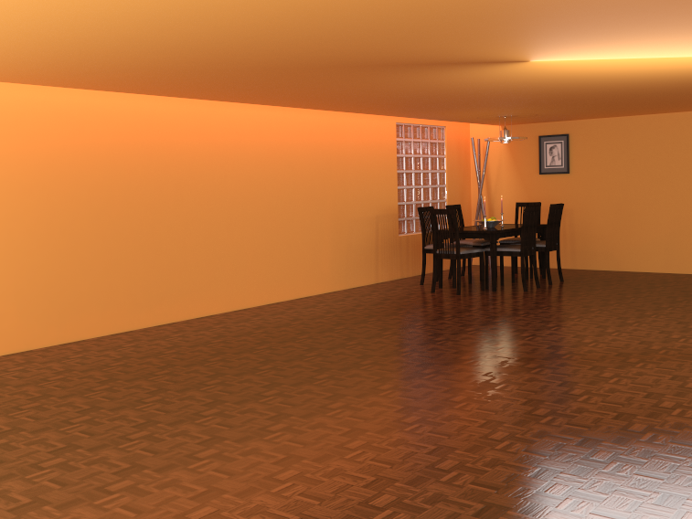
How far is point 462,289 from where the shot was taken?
26.2 ft

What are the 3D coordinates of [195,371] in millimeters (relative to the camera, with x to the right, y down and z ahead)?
(-867, 642, 4649)

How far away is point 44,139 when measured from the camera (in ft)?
17.7

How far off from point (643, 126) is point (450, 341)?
4.78 meters

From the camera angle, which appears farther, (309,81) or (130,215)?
(130,215)

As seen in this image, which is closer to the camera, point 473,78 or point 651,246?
point 473,78

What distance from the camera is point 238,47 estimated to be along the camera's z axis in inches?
150

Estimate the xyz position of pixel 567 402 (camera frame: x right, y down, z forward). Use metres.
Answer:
(1.03, 0.66, 3.86)

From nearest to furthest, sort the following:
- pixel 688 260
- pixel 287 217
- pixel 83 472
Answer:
pixel 83 472, pixel 287 217, pixel 688 260

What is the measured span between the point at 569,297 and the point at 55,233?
4.38 meters

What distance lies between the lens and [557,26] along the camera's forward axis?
11.8 feet

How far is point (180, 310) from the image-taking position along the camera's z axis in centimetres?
643

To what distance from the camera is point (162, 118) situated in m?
6.20

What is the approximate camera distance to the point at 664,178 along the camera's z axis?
29.0ft

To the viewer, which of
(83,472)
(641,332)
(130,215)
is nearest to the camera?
(83,472)

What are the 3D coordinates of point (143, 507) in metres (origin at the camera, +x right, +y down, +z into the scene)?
(-0.67, 0.82, 2.68)

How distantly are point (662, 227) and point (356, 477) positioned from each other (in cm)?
695

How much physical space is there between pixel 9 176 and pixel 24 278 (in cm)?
68

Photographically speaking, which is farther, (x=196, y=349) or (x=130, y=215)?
(x=130, y=215)

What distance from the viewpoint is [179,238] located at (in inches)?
252

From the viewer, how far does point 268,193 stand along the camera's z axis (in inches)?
284

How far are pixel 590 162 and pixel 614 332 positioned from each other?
414cm

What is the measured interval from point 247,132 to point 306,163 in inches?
33.1
